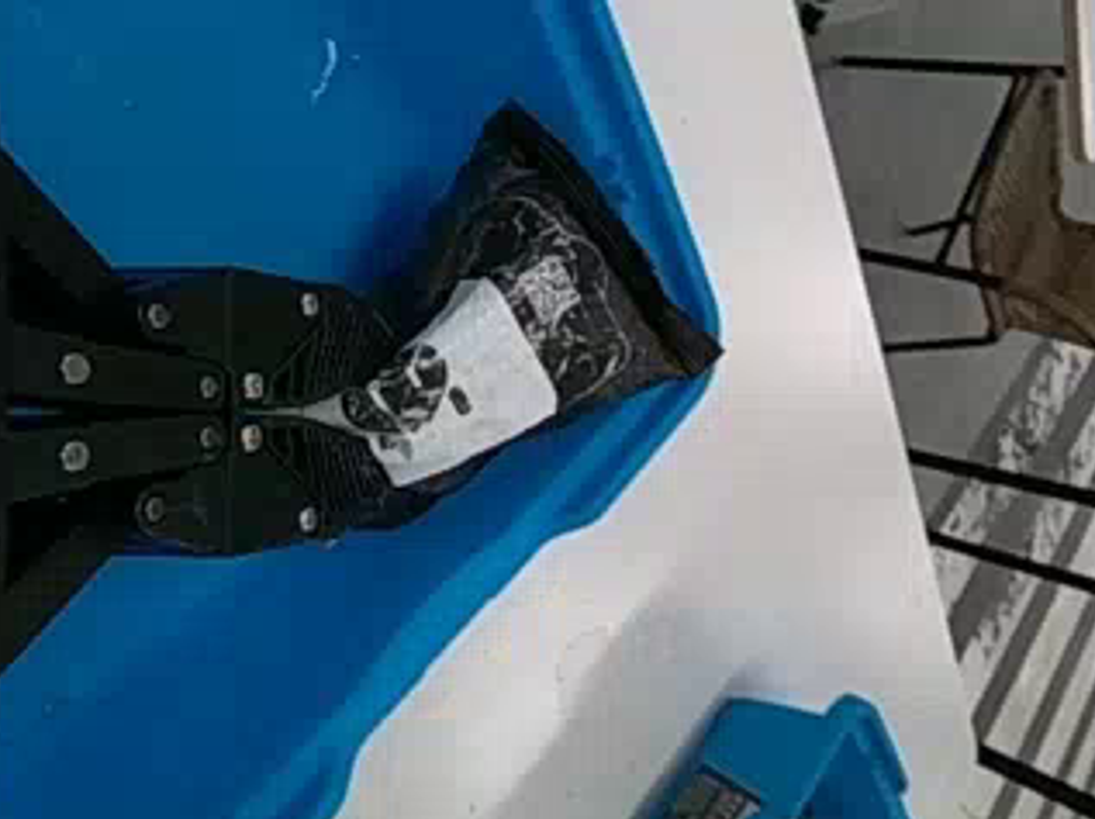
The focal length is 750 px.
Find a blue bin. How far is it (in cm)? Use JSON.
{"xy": [789, 768], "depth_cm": 34.5}
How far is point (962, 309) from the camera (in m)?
2.382
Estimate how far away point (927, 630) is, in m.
0.600
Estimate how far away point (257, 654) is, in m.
0.194
